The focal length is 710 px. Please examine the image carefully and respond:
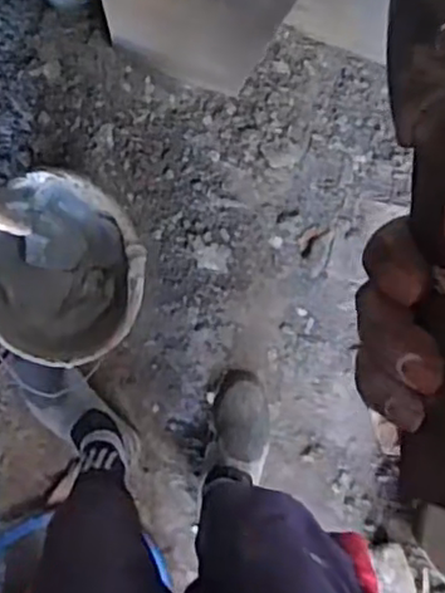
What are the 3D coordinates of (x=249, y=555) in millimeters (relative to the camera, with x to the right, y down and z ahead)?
(24, 259, 759)

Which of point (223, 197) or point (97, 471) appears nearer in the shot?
point (97, 471)

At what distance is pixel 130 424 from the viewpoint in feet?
4.054

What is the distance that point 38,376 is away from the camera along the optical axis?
1.182m

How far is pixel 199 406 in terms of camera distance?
1269 millimetres

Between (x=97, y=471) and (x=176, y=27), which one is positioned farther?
(x=97, y=471)

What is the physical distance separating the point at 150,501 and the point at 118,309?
407 millimetres

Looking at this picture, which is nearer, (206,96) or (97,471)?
(97,471)

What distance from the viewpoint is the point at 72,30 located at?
111.7cm

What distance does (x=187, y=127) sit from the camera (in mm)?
1193

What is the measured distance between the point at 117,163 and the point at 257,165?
0.791 ft

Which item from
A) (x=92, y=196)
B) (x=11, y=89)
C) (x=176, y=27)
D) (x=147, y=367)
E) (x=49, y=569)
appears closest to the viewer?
(x=49, y=569)

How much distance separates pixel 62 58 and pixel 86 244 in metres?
0.319

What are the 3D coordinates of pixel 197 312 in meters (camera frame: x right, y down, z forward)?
(-0.045, 0.025, 1.246)

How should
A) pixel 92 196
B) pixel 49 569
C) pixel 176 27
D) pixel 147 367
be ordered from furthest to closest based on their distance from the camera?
pixel 147 367
pixel 92 196
pixel 176 27
pixel 49 569

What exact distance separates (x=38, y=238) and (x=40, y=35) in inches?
13.80

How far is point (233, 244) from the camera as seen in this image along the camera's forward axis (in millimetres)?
1238

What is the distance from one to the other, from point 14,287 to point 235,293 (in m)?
0.386

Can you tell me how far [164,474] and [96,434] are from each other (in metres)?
0.179

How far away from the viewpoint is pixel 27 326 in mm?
1084

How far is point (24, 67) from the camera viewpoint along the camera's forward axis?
113.9cm

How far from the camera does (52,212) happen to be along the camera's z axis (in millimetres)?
1068

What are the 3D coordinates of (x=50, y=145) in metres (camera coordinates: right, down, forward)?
(-0.294, -0.258, 1.170)
